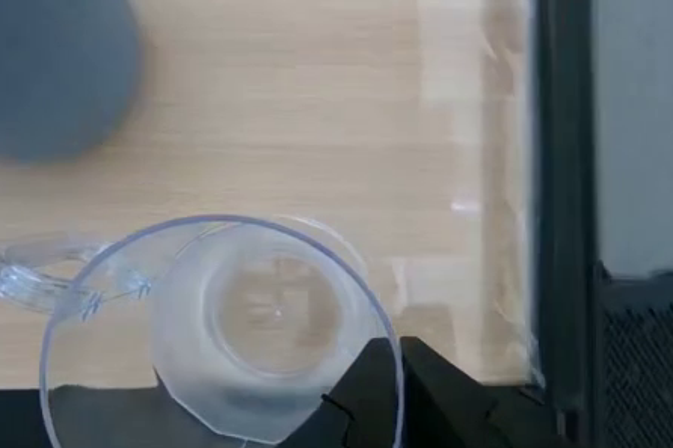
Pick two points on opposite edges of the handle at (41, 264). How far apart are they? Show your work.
Real size ≈ 2.8 cm
Endpoints: (26, 306), (52, 234)
Size in the image = √((52 − 26)² + (306 − 234)²) = 77 px
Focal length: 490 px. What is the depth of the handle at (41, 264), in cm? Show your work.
Depth = focal length × real size ÷ size in the image = 490 × 2.8 ÷ 77 = 17.8 cm
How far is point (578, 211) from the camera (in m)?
0.197
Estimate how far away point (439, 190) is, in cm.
19.1
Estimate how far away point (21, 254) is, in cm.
17.8
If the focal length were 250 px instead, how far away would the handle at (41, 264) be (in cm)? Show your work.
Depth = focal length × real size ÷ size in the image = 250 × 2.8 ÷ 77 = 9.1 cm
